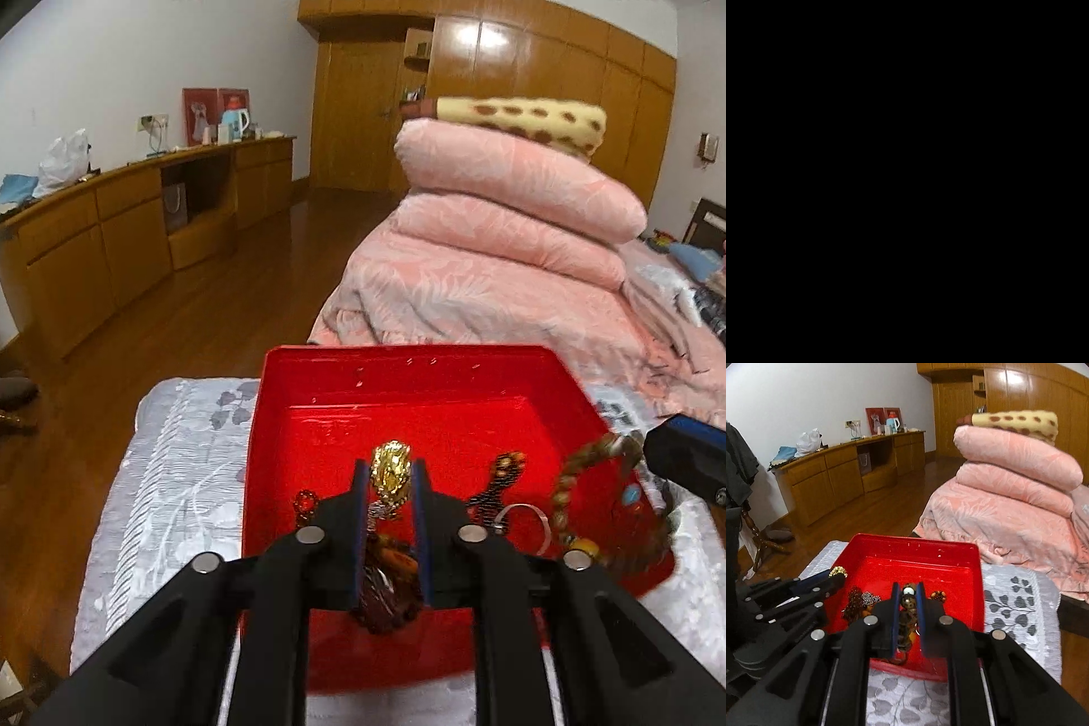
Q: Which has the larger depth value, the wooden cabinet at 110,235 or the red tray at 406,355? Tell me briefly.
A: That would be the wooden cabinet.
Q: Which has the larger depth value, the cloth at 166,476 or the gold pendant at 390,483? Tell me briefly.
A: That would be the cloth.
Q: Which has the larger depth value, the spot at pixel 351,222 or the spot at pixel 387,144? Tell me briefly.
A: That would be the spot at pixel 387,144.
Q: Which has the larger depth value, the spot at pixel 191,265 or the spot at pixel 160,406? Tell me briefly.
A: That would be the spot at pixel 191,265.
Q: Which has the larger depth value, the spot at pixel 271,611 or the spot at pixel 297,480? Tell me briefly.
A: That would be the spot at pixel 297,480.
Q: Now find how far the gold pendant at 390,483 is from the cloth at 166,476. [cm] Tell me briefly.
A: Just about 20.6 cm.
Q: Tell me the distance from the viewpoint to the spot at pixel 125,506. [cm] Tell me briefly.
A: Maybe 19.9 cm.
